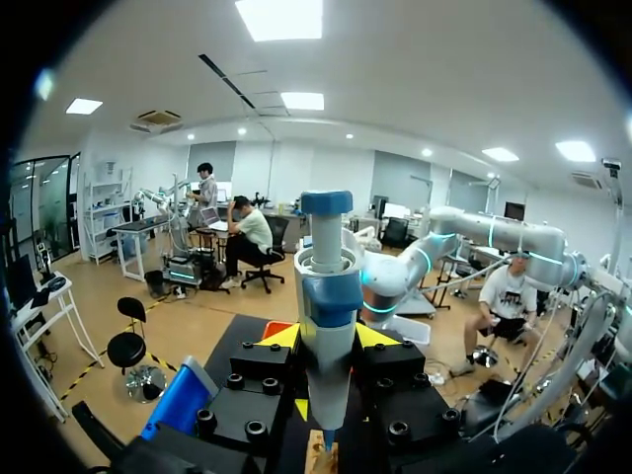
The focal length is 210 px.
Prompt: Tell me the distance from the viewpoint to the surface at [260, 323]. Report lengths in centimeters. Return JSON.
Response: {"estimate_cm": 76.5}

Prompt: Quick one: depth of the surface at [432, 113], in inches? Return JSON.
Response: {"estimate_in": 88.1}

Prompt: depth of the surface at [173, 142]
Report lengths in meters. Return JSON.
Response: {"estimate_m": 4.063}

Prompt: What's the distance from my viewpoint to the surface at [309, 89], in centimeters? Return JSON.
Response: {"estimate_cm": 216.4}

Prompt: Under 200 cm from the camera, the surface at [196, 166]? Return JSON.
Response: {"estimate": false}

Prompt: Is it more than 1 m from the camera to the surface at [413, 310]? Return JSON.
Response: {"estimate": true}

